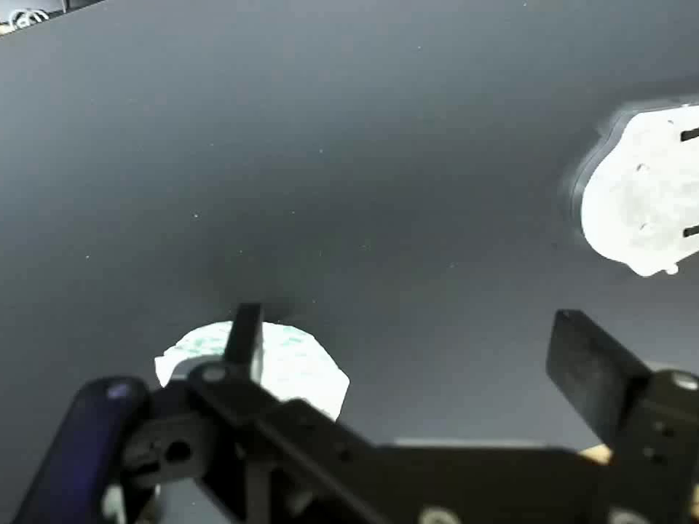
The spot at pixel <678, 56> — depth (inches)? 22.9
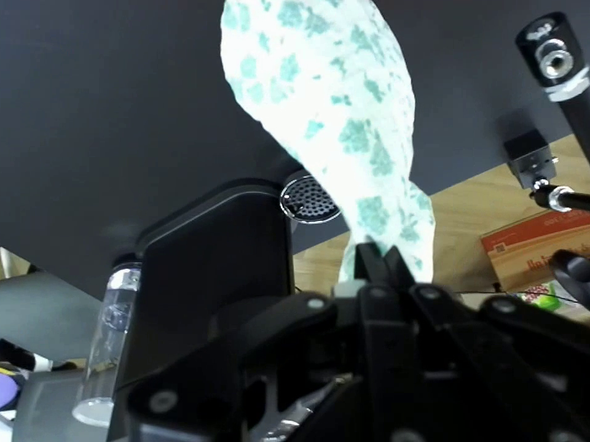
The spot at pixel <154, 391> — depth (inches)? 3.5
